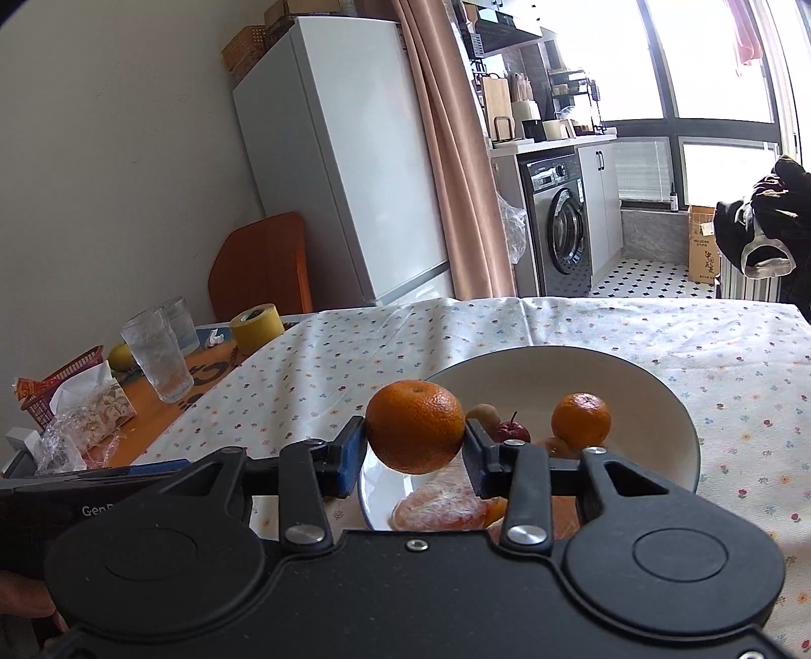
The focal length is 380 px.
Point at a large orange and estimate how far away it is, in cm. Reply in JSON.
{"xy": [415, 419], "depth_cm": 12.1}
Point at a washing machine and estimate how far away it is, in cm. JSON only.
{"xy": [556, 261], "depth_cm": 168.5}
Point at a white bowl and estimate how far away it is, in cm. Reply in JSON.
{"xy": [525, 380], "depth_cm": 28.1}
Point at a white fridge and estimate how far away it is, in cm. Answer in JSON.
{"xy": [328, 110], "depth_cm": 83.8}
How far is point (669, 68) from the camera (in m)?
1.54
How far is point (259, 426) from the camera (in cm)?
34.9
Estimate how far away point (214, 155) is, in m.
1.10
